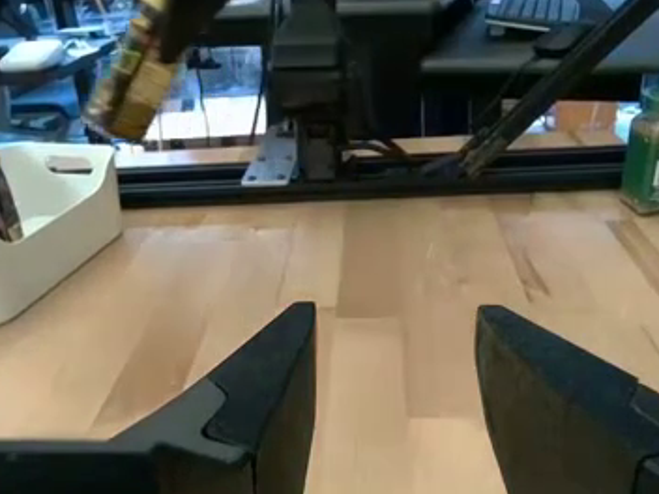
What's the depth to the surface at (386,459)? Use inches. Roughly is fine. 13in from the camera.
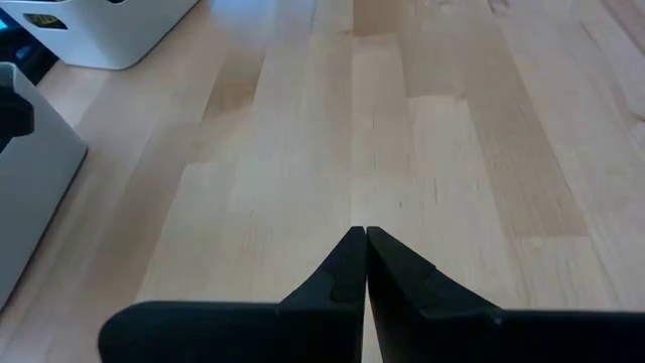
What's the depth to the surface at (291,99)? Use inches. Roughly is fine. 12in from the camera.
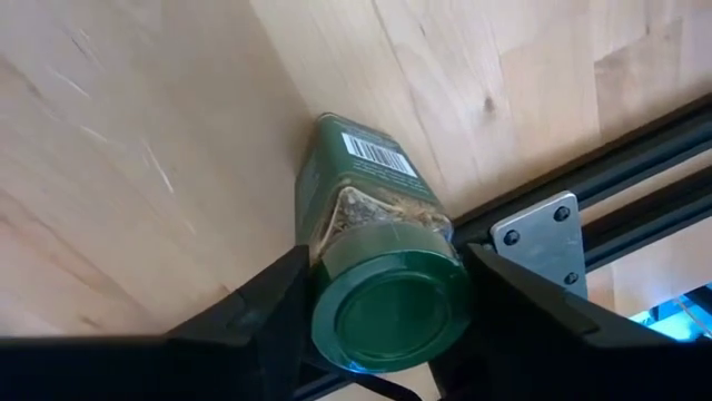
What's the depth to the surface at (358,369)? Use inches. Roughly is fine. 4in from the camera.
